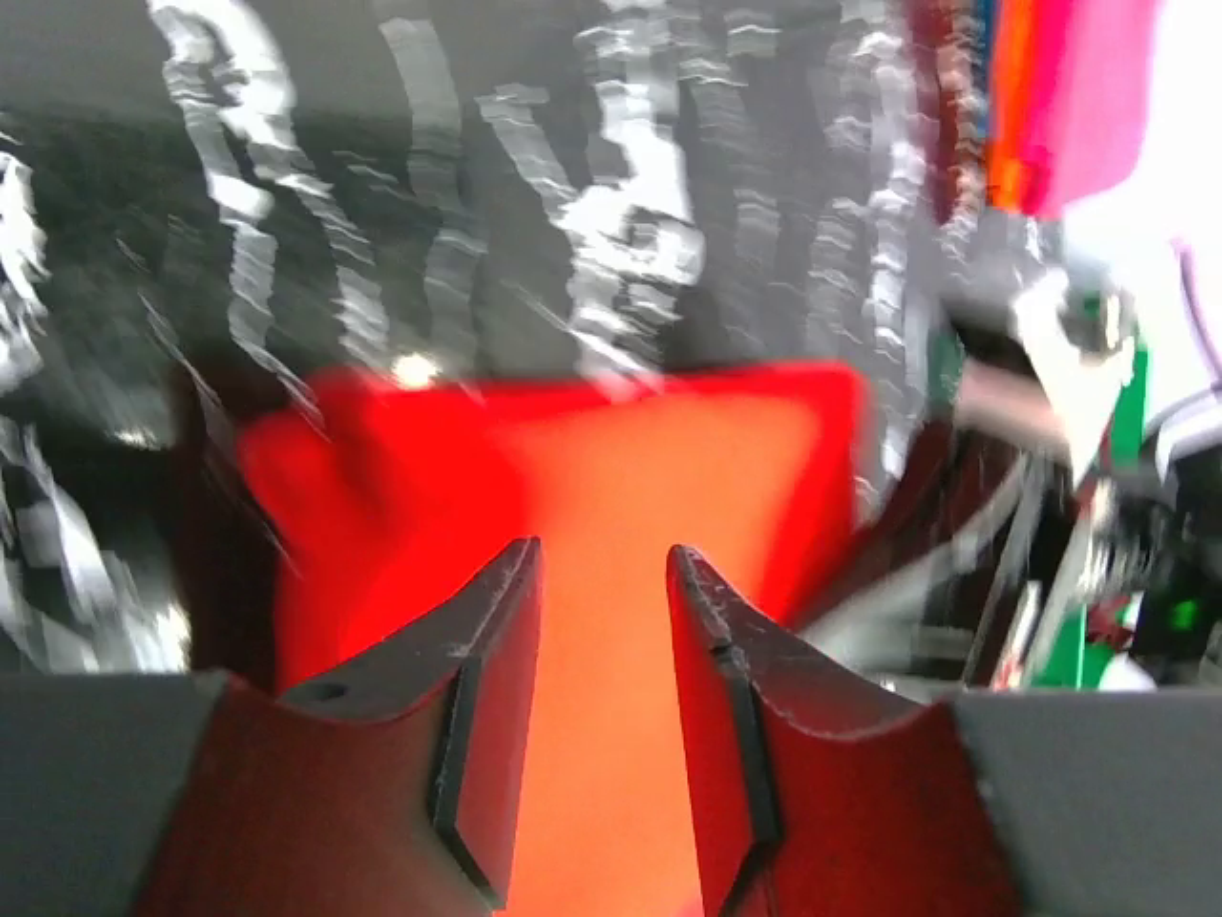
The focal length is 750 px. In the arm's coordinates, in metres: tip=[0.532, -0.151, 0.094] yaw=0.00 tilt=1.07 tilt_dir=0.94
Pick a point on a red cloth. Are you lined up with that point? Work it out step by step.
Red cloth: at (413, 486)
Going straight down, the gripper lands at: (428, 526)
Error right in the image ≈ -0.004 m
Error up in the image ≈ 0.011 m
Image right, in the arm's axes = (cos(yaw), sin(yaw)) = (cos(0.00), sin(0.00)) = (1.000, 0.000)
Image up, in the arm's axes = (-sin(yaw), cos(yaw)) = (0.000, 1.000)
Move = error right × image right + error up × image up = -0.004 × (1.000, 0.000) + 0.011 × (0.000, 1.000) = (-0.004, 0.011) m
New position = tip + move = (0.532, -0.151) + (-0.004, 0.011) = (0.528, -0.140) m
Distance to move = √((-0.004)² + 0.011²) = 0.012 m
Lined up (within 0.02 m)? 0.012 < 0.02, so yes
